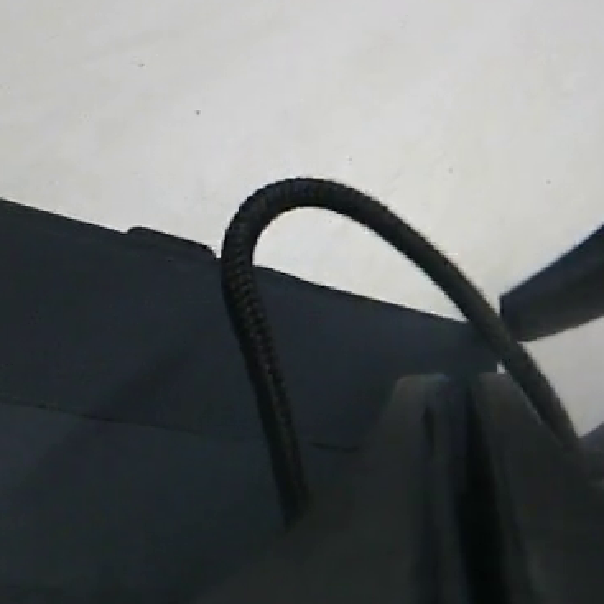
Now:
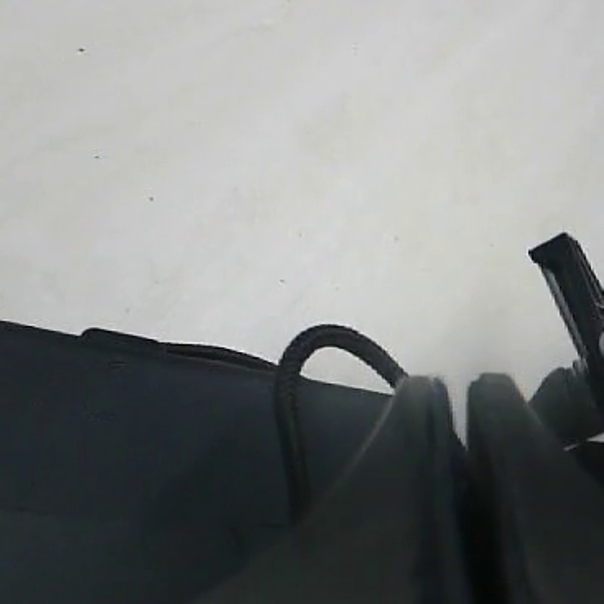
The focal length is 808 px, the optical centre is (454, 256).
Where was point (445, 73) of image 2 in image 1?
[500, 4]
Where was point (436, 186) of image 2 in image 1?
[492, 119]
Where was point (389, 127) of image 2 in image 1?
[442, 55]
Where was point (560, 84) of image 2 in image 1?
out of view
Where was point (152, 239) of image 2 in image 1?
[198, 152]
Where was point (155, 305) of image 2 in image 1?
[202, 220]
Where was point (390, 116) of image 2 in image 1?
[444, 44]
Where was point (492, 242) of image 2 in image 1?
[550, 179]
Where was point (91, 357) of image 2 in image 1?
[139, 253]
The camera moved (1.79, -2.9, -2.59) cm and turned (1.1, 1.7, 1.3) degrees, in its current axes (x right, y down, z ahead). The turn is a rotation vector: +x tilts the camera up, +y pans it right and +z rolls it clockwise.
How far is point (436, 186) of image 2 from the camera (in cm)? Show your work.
In image 1: (492, 119)
Lens distortion: small
Corrected for the turn = (492, 119) rotated by (-1.1, -1.7, -1.3) degrees = (465, 134)
Disparity in y = 134 − 186 = -52 px
Pixels from centre = 134 − 256 = -122 px
Depth = (focal length × move down − pixels from centre × move ahead) / disparity = (808 × (-2.9) − (-122) × (-2.59)) / (-52) = (-2343.2 − 315.98) / (-52) = -2659.18 / (-52) = 51.1 cm
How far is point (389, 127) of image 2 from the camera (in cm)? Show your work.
In image 1: (442, 55)
Lens distortion: small
Corrected for the turn = (442, 55) rotated by (-1.1, -1.7, -1.3) degrees = (414, 72)
Disparity in y = 72 − 127 = -55 px
Pixels from centre = 72 − 256 = -184 px
Depth = (focal length × move down − pixels from centre × move ahead) / disparity = (808 × (-2.9) − (-184) × (-2.59)) / (-55) = (-2343.2 − 476.56) / (-55) = -2819.76 / (-55) = 51.3 cm
